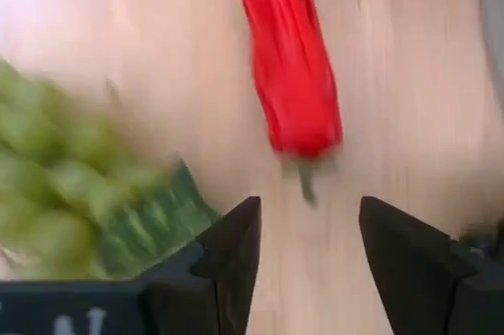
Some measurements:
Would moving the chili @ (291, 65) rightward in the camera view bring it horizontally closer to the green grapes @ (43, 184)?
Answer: No
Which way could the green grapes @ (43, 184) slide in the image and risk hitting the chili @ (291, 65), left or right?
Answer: Right
